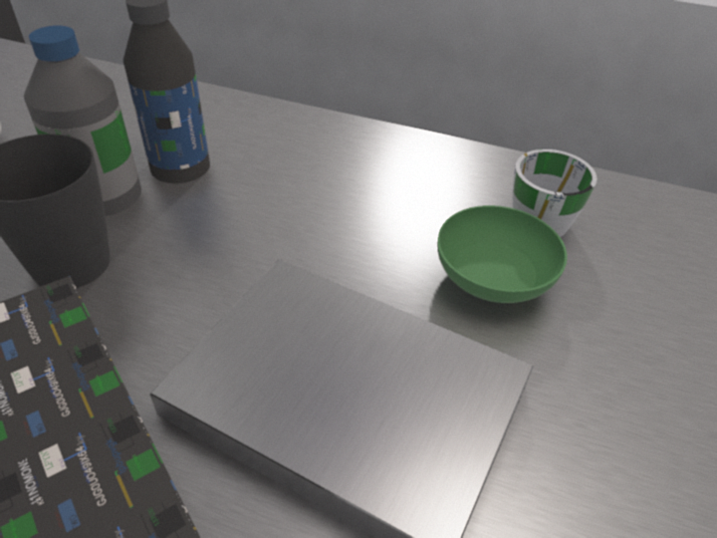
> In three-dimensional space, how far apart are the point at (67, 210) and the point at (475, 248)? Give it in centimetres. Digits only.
29.4
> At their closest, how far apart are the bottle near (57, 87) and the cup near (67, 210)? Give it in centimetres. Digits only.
1.7
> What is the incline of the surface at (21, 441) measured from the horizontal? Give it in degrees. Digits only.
0
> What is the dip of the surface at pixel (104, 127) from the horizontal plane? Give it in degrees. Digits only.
90
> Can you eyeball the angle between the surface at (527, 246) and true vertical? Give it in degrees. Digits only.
48
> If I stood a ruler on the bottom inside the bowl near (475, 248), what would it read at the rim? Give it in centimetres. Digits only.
2.5
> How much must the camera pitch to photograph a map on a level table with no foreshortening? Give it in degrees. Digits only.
46
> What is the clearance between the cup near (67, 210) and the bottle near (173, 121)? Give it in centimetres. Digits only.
7.7
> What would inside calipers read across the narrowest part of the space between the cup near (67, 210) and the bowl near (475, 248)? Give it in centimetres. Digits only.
24.0
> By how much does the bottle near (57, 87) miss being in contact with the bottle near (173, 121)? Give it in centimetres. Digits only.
1.3
